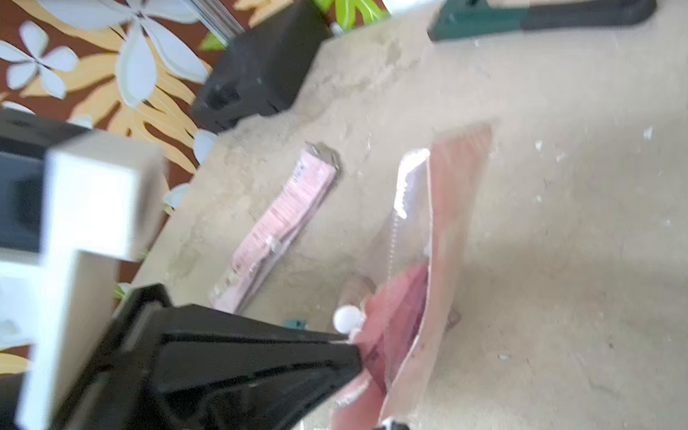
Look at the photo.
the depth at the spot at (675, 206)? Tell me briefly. The spot at (675, 206) sits 19.9 centimeters from the camera.
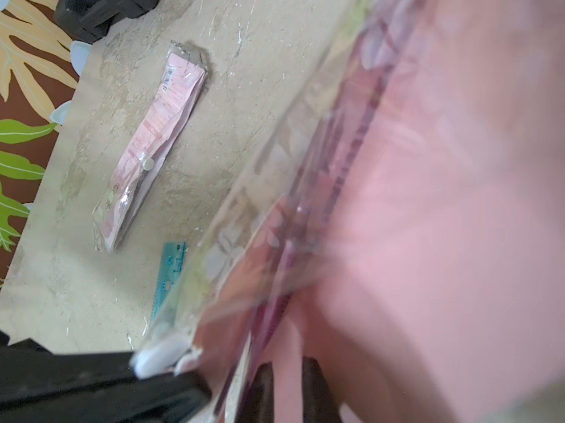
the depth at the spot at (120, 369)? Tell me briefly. The spot at (120, 369) sits 7.4 centimeters from the camera.
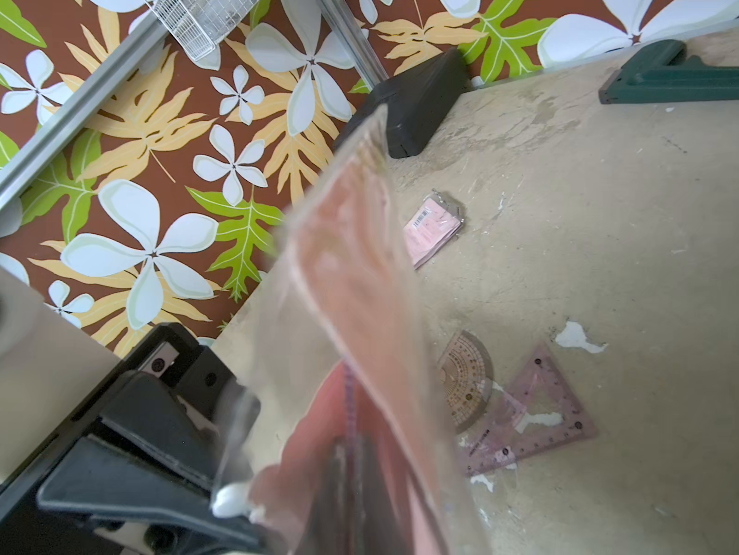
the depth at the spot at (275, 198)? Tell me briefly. The spot at (275, 198) sits 69.9 centimeters from the camera.
